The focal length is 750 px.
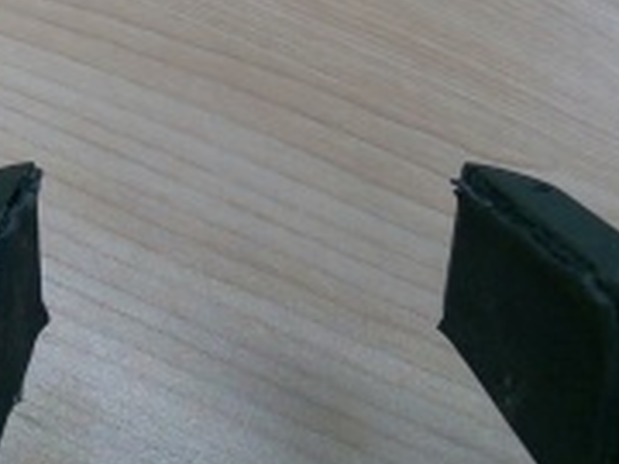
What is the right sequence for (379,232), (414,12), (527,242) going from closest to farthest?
(527,242) < (379,232) < (414,12)

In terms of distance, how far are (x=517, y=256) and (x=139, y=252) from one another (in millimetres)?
79

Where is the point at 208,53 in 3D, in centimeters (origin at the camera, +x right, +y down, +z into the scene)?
(-2.4, -4.2, 17.2)

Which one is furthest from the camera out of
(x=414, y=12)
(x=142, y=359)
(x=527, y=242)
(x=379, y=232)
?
(x=414, y=12)

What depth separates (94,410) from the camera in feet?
0.42

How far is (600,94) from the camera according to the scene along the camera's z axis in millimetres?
192

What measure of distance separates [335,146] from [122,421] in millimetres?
75

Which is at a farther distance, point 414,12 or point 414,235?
point 414,12

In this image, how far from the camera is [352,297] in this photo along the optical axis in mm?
150

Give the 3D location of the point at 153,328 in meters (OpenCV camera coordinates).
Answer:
(-0.029, 0.018, 0.138)

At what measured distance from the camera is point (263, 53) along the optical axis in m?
0.18

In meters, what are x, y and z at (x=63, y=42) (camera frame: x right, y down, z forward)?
(-0.057, -0.044, 0.165)

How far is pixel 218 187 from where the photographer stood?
0.15 m

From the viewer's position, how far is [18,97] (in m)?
0.15

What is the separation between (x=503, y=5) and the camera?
0.659 feet

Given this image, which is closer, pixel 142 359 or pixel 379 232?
pixel 142 359

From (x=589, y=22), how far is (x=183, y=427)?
0.485 feet

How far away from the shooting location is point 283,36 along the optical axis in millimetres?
180

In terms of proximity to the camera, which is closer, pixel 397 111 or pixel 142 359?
pixel 142 359

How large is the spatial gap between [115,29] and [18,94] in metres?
0.03

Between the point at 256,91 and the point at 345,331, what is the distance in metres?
0.06

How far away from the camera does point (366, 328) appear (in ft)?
0.48

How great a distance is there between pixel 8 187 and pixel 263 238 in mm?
69
